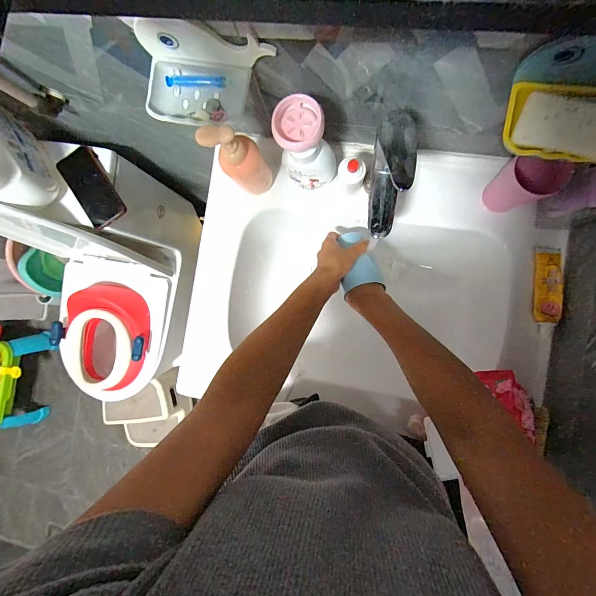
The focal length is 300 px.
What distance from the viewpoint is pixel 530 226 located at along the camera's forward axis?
1.561 feet

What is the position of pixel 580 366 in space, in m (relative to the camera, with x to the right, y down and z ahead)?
(0.383, 0.093, 0.412)

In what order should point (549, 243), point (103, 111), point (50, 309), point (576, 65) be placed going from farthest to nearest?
point (50, 309) > point (103, 111) > point (549, 243) > point (576, 65)

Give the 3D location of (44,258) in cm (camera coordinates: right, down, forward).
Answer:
(-93.3, -14.7, 111.8)

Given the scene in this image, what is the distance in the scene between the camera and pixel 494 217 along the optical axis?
496 mm

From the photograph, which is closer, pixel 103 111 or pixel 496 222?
pixel 496 222

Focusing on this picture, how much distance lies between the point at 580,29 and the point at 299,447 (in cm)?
48.0

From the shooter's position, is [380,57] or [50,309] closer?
[380,57]

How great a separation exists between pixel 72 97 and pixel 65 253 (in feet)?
1.851

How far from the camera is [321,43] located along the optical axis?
332 millimetres

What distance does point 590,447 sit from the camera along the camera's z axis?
0.375 meters

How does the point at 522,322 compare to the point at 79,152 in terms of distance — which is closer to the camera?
the point at 522,322

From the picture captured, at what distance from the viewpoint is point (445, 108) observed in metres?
0.396

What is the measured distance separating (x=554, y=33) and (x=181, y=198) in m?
0.758

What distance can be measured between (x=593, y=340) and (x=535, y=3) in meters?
0.387

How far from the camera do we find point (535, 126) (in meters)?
0.322

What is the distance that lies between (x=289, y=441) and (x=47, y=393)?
1531 millimetres

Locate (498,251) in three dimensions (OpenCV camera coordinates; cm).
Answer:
(32.9, -7.6, 49.9)

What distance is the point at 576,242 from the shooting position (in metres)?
0.448

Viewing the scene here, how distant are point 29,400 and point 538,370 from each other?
179.4 cm

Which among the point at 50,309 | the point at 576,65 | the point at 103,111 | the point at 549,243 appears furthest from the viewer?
the point at 50,309

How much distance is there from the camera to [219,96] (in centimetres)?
38.7

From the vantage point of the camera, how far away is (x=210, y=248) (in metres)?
0.543
